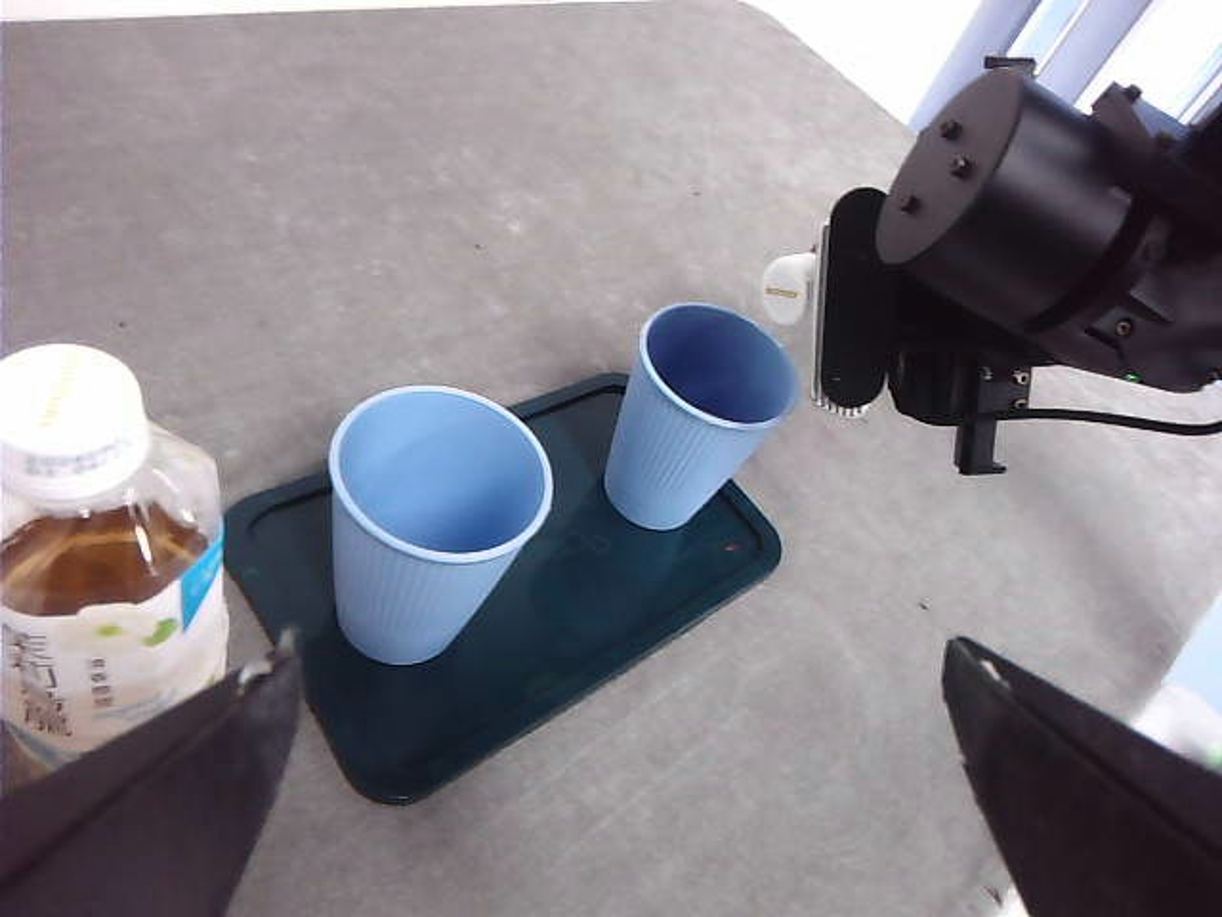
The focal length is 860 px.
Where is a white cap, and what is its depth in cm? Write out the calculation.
Location: (73, 425)
Opposite edges: (74, 346), (74, 499)
Span in pixels = 499 - 346 = 153 px
Physical span ~ 3.3 cm
Distance from the camera = focal length * physical span / span in pixels = 860 * 3.3 / 153 = 18.5 cm
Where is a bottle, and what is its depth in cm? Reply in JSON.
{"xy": [111, 600], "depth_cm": 20.1}
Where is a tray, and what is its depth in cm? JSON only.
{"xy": [600, 591], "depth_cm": 45.1}
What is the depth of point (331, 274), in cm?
53.3
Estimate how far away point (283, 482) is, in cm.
43.2
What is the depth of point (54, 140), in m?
0.52
